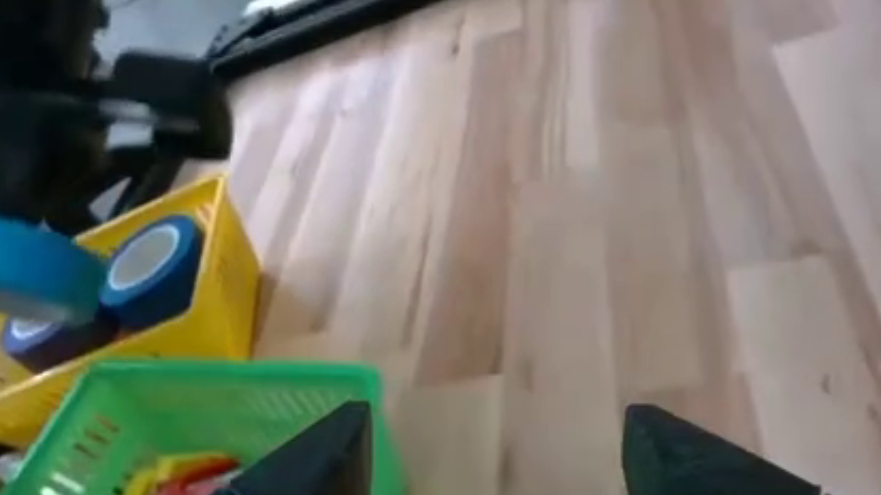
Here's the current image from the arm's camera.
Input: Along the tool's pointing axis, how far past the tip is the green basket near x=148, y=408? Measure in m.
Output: About 0.174 m.
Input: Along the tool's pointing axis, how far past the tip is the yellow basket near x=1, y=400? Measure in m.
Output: About 0.187 m.
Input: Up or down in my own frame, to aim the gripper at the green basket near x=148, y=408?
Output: To aim directly at the green basket near x=148, y=408, the end effector must shift, in its own frame, down.
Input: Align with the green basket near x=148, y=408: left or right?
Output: Left.
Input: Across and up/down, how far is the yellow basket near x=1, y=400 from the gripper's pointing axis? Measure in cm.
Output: It's 21.2 cm to the left and 8.2 cm down in the gripper's frame.
